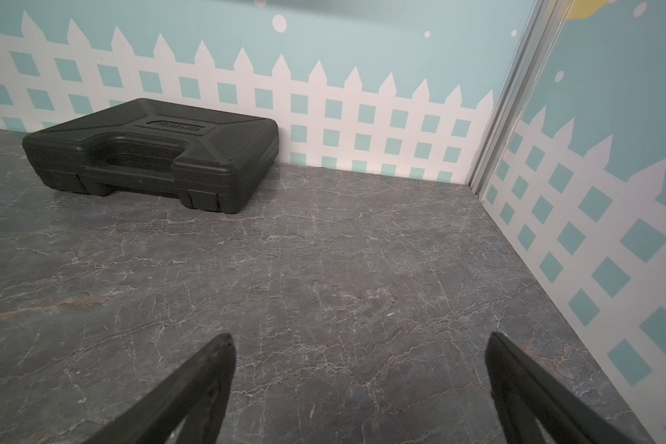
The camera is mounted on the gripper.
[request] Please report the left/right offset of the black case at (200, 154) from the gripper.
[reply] Left 19.4cm.
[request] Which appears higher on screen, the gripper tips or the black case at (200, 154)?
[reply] The black case at (200, 154).
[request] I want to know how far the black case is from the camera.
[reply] 30.5cm.
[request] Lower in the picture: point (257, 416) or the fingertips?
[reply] Point (257, 416).
